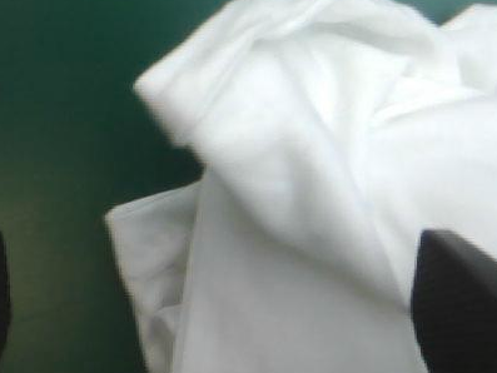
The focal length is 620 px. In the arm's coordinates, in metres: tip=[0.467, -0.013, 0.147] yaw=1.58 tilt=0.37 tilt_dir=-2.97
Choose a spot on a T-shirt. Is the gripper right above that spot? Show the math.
T-shirt: at (339, 215)
Going straight down, the gripper lands at: (226, 225)
Offset right in the image ≈ 0.028 m
Offset up in the image ≈ 0.005 m
Image right, in the arm's axes = (cos(yaw), sin(yaw)) = (cos(1.58), sin(1.58)) = (-0.009, 1.000)
Image up, in the arm's axes = (-sin(yaw), cos(yaw)) = (-1.000, -0.009)
Move = offset right * image right + offset up * image up = 0.028 * (-0.009, 1.000) + 0.005 * (-1.000, -0.009) = (-0.005, 0.028) m
Target = tip + move = (0.467, -0.013) + (-0.005, 0.028) = (0.462, 0.015) m
Length of the move = sqrt((-0.005)^2 + 0.028^2) = 0.028 m
Lined up (within 0.02 m)? 0.028 >= 0.02, so no
